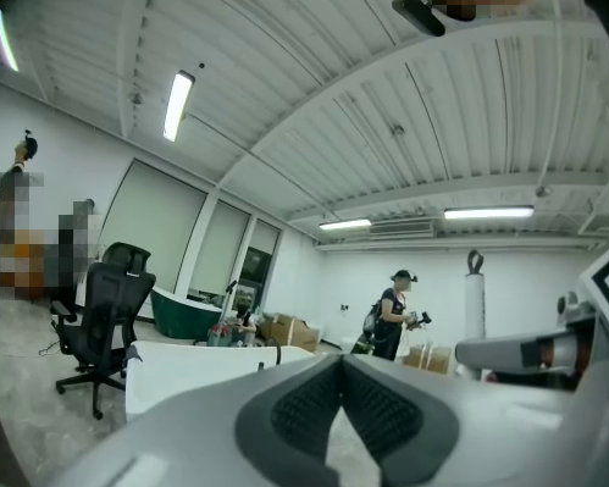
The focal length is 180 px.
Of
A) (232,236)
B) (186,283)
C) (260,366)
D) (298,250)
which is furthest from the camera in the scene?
(298,250)

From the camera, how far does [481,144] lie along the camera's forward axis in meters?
1.25

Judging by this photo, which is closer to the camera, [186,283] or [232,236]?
[186,283]

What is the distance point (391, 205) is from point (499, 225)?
2.04 meters

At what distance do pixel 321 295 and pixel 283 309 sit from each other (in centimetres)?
109.8

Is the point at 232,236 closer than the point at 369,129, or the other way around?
the point at 369,129

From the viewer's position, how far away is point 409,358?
2077 millimetres

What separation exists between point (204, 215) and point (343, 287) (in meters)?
3.42

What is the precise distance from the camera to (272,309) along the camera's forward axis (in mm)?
4032

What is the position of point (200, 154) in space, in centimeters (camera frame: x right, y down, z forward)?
(-170.9, -145.9, 276.1)

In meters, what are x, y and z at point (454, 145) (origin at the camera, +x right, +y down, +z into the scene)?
(1.502, -1.074, 1.428)

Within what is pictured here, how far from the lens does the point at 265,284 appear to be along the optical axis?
414.0 cm

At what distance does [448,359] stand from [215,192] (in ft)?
15.98

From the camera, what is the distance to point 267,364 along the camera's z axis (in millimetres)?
1164

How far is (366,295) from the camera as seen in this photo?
3.82m

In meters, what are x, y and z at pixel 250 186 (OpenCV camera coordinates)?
(-1.027, -1.091, 3.456)

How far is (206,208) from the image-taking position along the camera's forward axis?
3.37m

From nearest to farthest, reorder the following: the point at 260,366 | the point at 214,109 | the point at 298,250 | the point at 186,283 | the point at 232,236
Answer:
the point at 260,366 < the point at 214,109 < the point at 186,283 < the point at 232,236 < the point at 298,250

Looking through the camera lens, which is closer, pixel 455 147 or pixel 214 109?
pixel 455 147

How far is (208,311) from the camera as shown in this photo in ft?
8.65

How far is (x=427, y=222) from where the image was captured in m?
2.63

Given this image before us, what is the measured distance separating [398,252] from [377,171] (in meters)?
2.10

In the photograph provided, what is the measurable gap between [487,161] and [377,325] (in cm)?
220.1
